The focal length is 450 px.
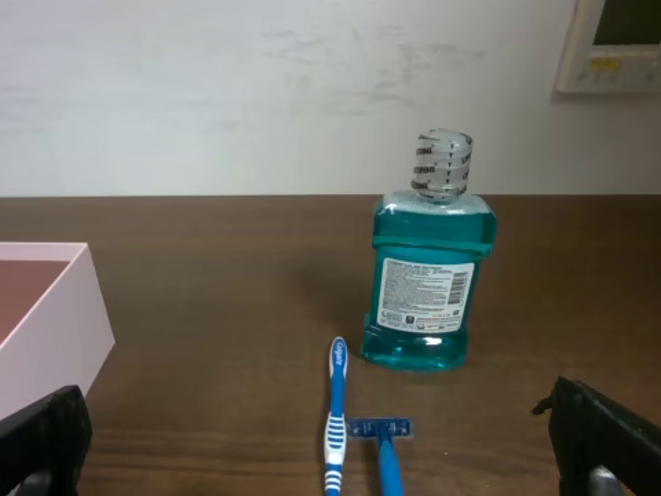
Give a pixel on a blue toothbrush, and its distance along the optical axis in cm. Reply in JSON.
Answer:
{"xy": [335, 412], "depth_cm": 28.6}

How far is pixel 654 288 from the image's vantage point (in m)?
0.450

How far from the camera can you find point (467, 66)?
565 millimetres

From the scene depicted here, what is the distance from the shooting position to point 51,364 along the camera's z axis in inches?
10.31

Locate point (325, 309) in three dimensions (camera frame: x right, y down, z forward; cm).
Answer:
(-0.5, 5.4, 39.8)

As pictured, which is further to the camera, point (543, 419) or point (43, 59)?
point (43, 59)

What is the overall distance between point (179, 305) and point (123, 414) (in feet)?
0.400

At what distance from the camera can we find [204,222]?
541 mm

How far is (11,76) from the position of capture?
52.2 cm

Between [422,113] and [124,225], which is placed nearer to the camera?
[124,225]

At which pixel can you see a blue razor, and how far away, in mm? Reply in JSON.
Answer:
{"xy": [386, 448], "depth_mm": 260}

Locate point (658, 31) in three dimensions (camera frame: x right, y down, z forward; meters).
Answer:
(0.390, -0.259, 0.553)

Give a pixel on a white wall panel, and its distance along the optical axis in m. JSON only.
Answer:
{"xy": [650, 40], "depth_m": 0.558}

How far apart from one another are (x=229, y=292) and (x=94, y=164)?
0.323 m

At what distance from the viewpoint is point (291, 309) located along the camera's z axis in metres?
0.396

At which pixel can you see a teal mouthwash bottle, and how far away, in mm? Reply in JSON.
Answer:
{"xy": [424, 276], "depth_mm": 293}

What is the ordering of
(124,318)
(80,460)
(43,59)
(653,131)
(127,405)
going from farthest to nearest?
1. (653,131)
2. (43,59)
3. (124,318)
4. (127,405)
5. (80,460)

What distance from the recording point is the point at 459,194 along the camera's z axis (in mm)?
275

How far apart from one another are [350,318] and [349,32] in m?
0.350

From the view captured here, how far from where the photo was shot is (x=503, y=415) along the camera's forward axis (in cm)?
30.5

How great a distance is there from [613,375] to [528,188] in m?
0.365
